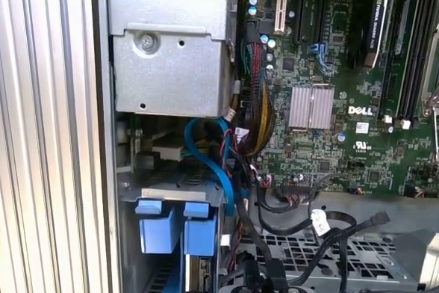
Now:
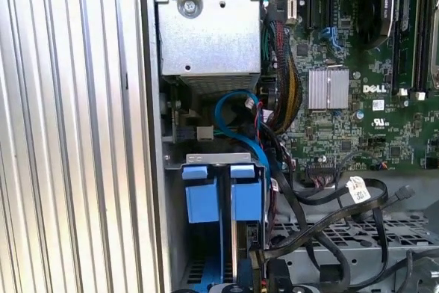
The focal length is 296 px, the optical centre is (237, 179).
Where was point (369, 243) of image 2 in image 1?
[330, 271]
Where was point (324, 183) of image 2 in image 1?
[298, 201]
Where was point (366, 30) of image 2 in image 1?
[354, 54]
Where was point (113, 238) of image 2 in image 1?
[88, 232]
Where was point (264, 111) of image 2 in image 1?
[240, 130]
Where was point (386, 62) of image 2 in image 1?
[375, 84]
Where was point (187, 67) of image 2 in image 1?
[142, 105]
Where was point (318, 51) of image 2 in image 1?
[305, 66]
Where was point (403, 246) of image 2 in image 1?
[363, 278]
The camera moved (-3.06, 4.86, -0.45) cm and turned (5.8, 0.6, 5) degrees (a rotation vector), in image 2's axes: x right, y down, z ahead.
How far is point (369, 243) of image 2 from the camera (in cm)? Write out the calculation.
Match in image 1: (330, 271)
Lens distortion: small
With the camera's turn undone = (330, 271) rotated by (-5.8, -0.6, -5) degrees = (339, 296)
Disparity in y = 296 - 243 = 53 px
Pixels from centre = 296 - 179 = 117 px
Depth = (focal length × move down - pixels from centre × move ahead) / disparity = (296 × 4.86 - 117 × (-0.45)) / 53 = (1438.56 - (-52.65)) / 53 = 1491.21 / 53 = 28.1 cm
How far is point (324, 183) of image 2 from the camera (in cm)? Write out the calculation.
Match in image 1: (298, 201)
Lens distortion: small
With the camera's turn undone = (298, 201) rotated by (-5.8, -0.6, -5) degrees = (298, 226)
Disparity in y = 226 - 183 = 43 px
Pixels from centre = 226 - 179 = 47 px
Depth = (focal length × move down - pixels from centre × move ahead) / disparity = (296 × 4.86 - 47 × (-0.45)) / 43 = (1438.56 - (-21.15)) / 43 = 1459.71 / 43 = 33.9 cm
